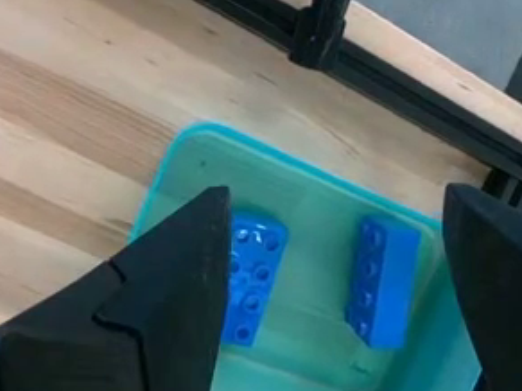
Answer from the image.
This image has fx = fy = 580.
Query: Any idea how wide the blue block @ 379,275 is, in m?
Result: 0.034 meters.
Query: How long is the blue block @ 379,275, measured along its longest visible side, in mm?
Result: 69 millimeters.
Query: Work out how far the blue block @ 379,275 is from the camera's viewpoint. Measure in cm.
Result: 31.4 centimeters.
